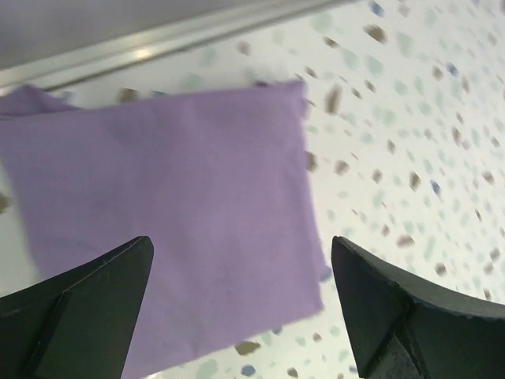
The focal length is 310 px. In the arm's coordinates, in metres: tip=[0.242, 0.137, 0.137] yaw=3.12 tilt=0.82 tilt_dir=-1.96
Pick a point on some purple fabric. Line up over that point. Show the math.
Purple fabric: at (200, 173)
Where the gripper would land: (195, 209)
Error right in the picture ~ 0.005 m
Error up in the picture ~ 0.030 m
Picture right, in the arm's axes = (cos(yaw), sin(yaw)) = (cos(3.12), sin(3.12)) = (-1.000, 0.022)
Picture up, in the arm's axes = (-sin(yaw), cos(yaw)) = (-0.022, -1.000)
Move = error right * picture right + error up * picture up = 0.005 * (-1.000, 0.022) + 0.030 * (-0.022, -1.000) = (-0.006, -0.030) m
Target = tip + move = (0.242, 0.137) + (-0.006, -0.030) = (0.236, 0.107) m
Distance to move = sqrt((-0.006)**2 + (-0.030)**2) = 0.031 m
Lined up already (within 0.02 m)? 0.031 >= 0.02, so no
